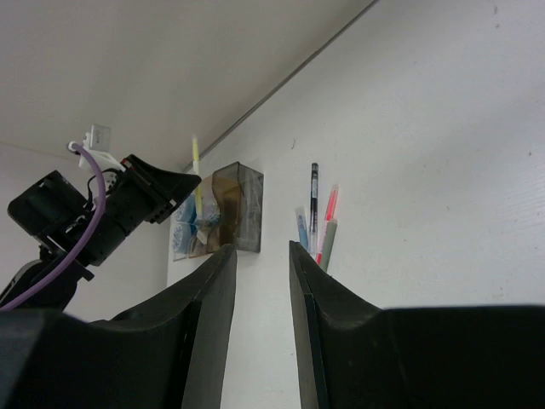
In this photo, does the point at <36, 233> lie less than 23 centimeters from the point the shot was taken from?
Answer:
No
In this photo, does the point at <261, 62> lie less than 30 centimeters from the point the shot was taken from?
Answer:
No
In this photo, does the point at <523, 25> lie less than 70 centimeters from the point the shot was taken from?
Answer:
Yes
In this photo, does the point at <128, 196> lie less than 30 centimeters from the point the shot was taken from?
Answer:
No
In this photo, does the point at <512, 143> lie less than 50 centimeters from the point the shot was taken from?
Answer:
Yes
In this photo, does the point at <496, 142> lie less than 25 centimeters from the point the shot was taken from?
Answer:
No
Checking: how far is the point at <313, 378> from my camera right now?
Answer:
6.2 centimeters
